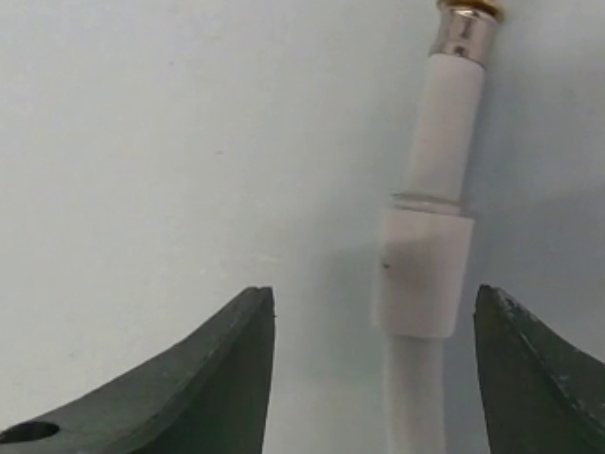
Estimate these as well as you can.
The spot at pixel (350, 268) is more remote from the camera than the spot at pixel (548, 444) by 10 cm.
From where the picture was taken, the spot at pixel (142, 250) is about 19 cm away.
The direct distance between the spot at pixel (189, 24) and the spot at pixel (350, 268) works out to 7 cm.
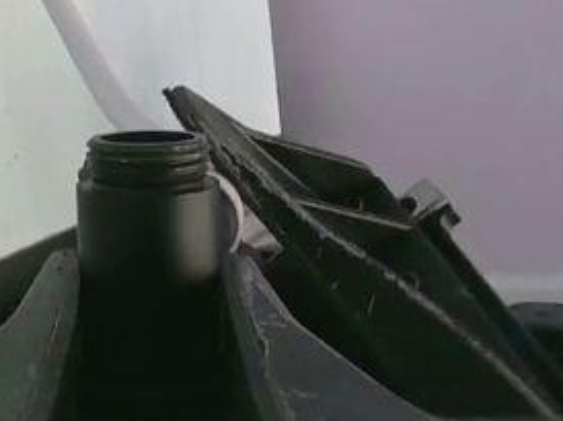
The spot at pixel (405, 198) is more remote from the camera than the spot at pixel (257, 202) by 6 cm.
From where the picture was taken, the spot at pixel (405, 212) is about 25 cm away.
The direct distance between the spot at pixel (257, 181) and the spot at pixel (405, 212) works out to 6 cm.
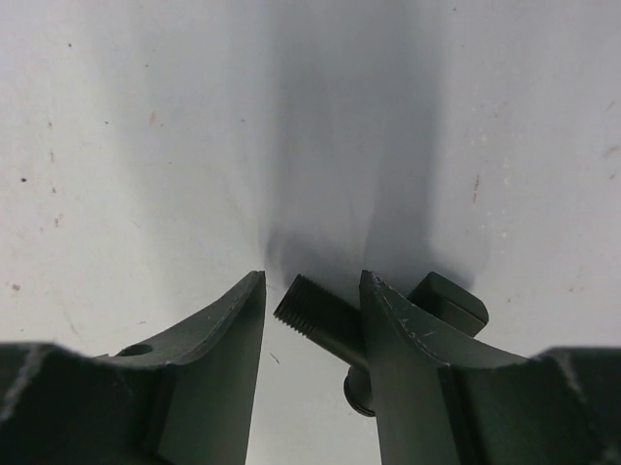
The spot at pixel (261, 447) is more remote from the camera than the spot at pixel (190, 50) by 8 cm.
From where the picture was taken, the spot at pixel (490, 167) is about 12 cm away.
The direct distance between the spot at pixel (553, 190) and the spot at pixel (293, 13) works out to 10 cm.
